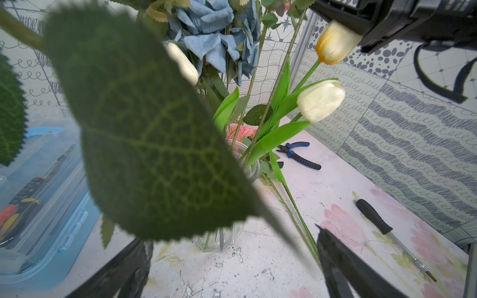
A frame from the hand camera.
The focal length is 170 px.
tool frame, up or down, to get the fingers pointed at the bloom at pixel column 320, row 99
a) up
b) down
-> a
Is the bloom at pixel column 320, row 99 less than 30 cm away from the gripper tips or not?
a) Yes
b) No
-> a
